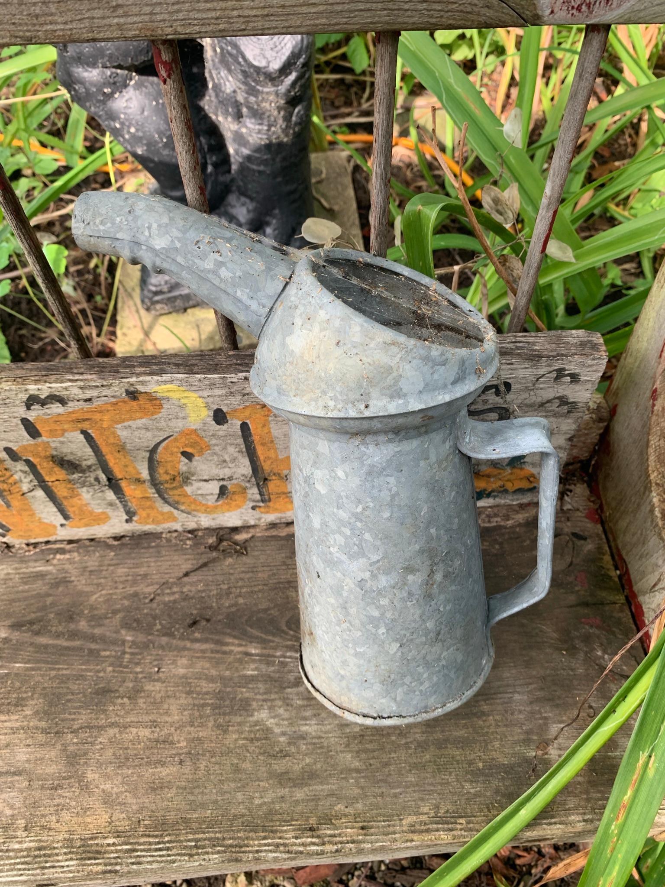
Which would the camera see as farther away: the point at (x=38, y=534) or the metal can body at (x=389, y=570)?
the point at (x=38, y=534)
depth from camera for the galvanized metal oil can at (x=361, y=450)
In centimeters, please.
43.1 centimetres
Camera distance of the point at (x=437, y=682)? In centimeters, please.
51.2 centimetres
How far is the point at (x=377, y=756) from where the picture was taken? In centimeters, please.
55.0 centimetres
